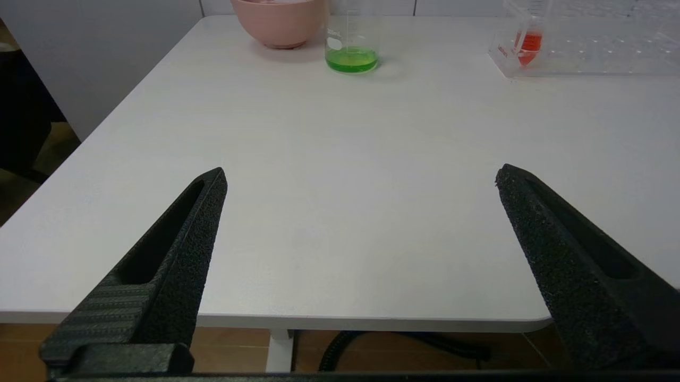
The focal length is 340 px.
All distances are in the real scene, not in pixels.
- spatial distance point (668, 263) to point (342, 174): 25.7 centimetres
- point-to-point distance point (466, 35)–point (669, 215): 38.1 centimetres
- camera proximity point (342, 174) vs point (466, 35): point (342, 174)
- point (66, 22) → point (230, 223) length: 70.3 centimetres
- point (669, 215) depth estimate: 28.1 centimetres
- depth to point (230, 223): 27.8 centimetres
